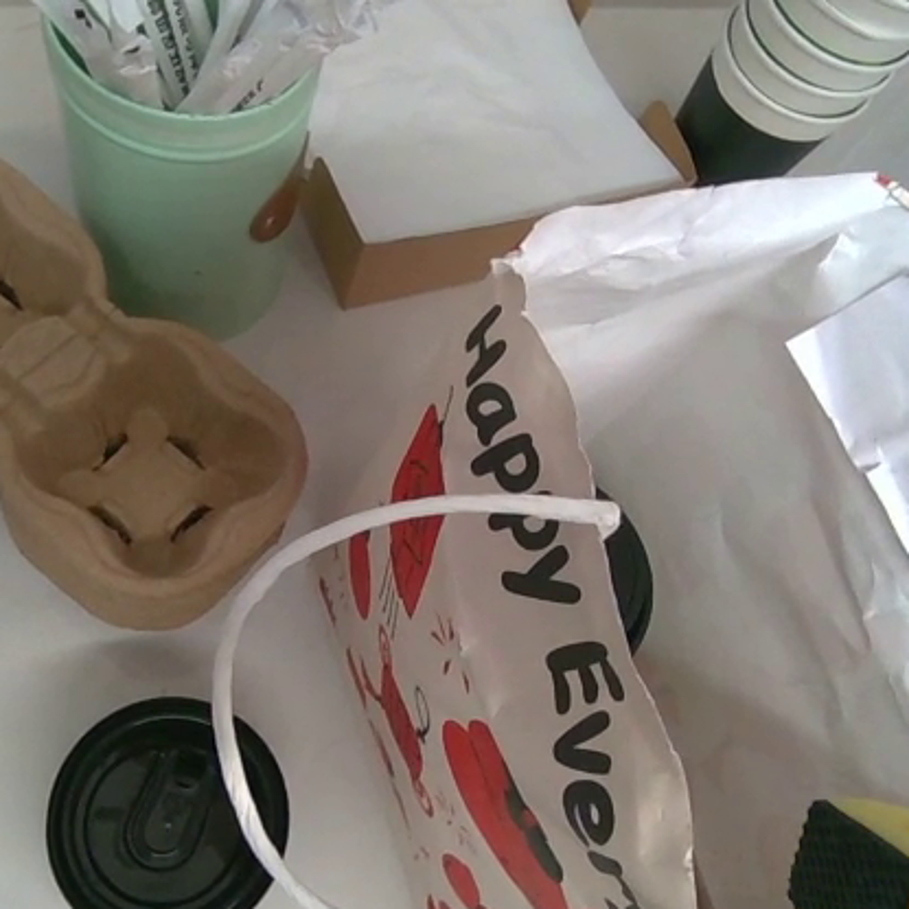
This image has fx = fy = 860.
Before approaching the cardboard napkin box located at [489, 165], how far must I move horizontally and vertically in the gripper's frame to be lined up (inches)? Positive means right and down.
(+2.9, -1.8)
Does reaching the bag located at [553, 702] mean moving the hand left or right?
right
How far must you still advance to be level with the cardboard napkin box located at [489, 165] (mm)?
436
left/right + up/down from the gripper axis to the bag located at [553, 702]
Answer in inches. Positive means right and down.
(+1.6, +1.5)
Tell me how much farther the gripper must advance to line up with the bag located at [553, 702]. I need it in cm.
7.5
